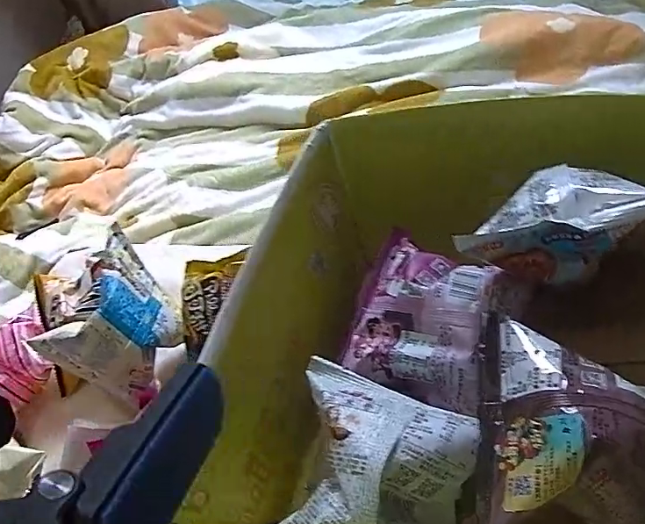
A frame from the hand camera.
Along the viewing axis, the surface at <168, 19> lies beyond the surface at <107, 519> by 125cm.
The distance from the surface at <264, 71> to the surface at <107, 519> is 109cm.
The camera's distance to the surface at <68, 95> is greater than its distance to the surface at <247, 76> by 17cm.
